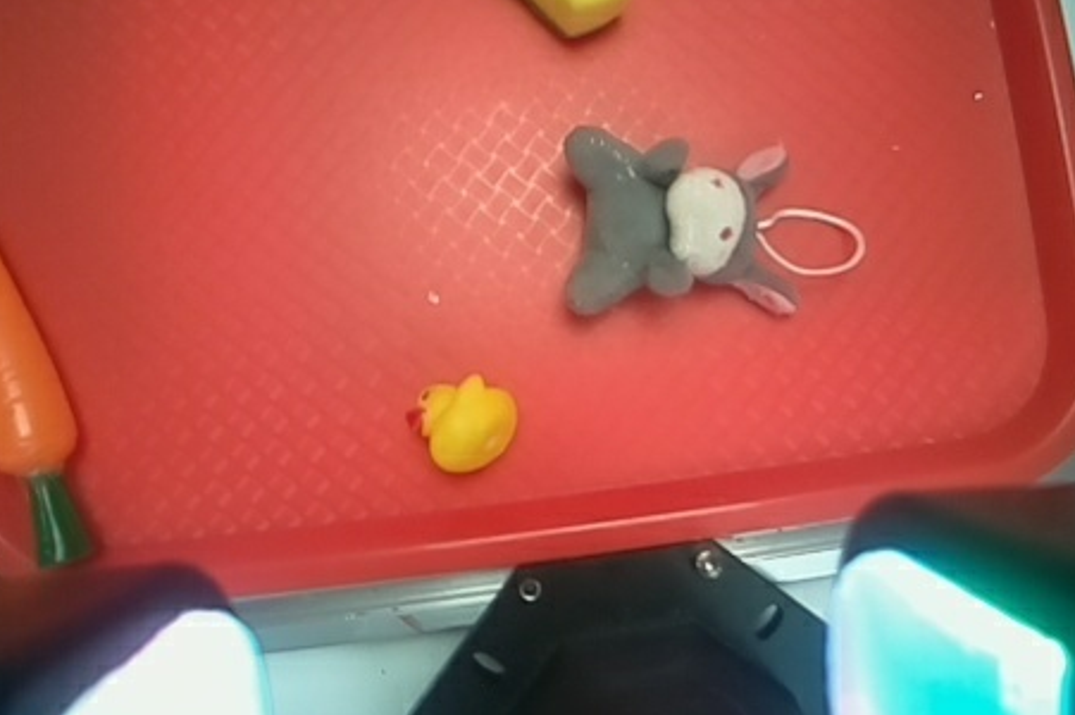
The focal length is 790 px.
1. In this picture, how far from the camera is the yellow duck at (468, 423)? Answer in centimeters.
approximately 25.1 cm
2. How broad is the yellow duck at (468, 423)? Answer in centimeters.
approximately 3.2 cm
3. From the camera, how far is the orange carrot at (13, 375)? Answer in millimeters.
approximately 251 mm
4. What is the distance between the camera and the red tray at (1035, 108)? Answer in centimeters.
approximately 27.7 cm
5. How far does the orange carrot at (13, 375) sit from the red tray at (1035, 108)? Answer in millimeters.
approximately 368 mm
